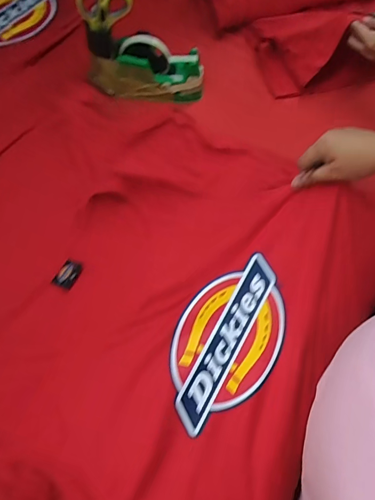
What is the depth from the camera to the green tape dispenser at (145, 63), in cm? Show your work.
Edges: (91, 60), (203, 71)
Actual span parallel to the image plane ≈ 19.3 cm
Span in pixels = √((203 - 91)² + (71 - 60)²) = 113 px
Focal length ≈ 370 px
Depth = focal length × actual span / span in pixels = 370 × 19.3 / 113 = 63.2 cm
